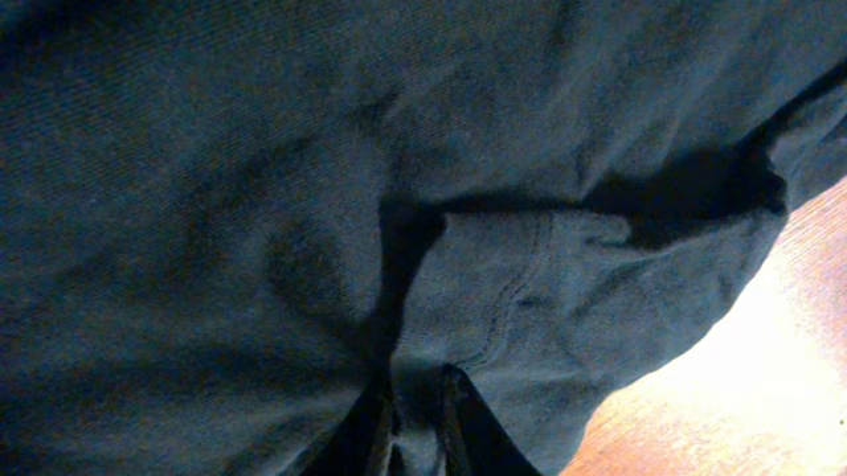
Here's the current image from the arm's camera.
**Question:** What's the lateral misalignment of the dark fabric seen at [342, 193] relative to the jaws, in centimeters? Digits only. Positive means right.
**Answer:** -1.5

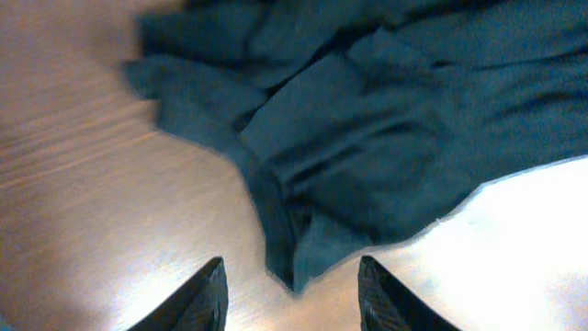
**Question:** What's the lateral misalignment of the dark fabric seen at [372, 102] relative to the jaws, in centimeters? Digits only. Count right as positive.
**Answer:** 5.3

